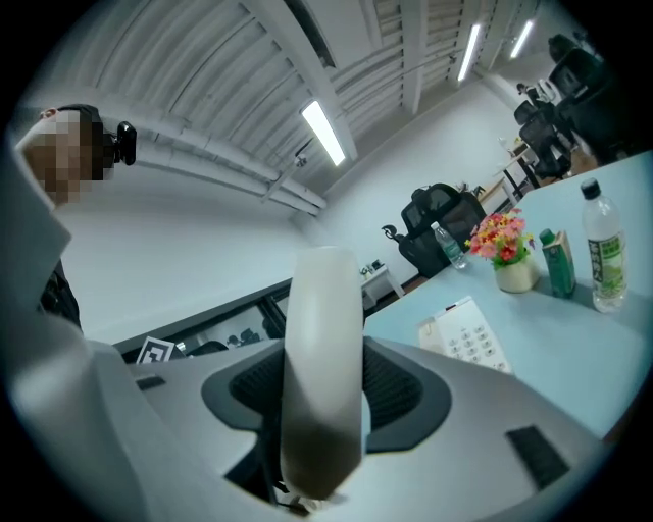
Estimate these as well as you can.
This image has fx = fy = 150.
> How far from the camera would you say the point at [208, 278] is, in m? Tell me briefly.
Looks like 1.12 meters.
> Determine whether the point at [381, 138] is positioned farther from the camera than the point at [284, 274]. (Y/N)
Y
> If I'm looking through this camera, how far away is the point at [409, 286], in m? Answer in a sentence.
The camera is 2.79 meters from the point at [409, 286].
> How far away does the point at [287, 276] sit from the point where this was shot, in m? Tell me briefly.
About 2.03 meters.
